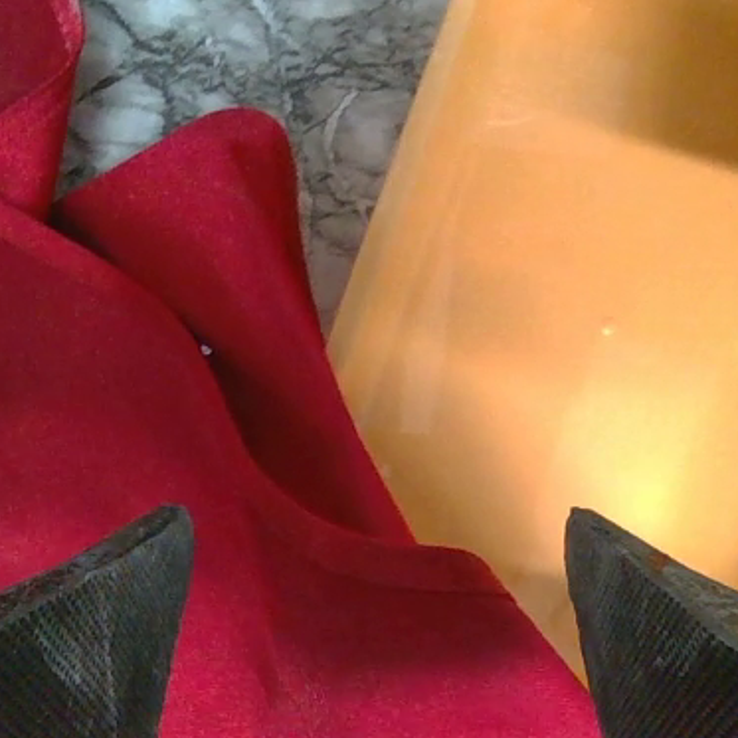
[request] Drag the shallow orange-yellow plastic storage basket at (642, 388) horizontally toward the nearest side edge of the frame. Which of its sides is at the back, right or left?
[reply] Left.
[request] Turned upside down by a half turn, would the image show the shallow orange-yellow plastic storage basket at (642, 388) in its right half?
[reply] No.
